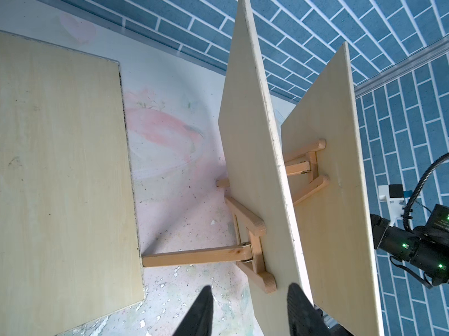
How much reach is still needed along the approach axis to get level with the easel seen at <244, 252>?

Approx. 12.6 cm.

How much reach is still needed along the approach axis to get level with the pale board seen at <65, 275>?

Approx. 14.0 cm.

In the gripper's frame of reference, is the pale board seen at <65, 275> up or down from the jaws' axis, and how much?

17.3 cm down.

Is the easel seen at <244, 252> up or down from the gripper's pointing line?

Down.

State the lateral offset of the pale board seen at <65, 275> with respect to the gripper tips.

29.5 cm to the left.

